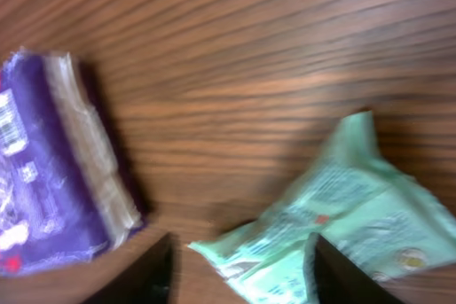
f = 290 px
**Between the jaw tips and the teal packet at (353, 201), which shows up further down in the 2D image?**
the jaw tips

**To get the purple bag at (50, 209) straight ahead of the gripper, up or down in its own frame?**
down

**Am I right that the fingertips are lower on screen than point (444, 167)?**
yes

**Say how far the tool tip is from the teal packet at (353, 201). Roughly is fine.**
6cm

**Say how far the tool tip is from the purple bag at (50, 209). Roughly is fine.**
14cm

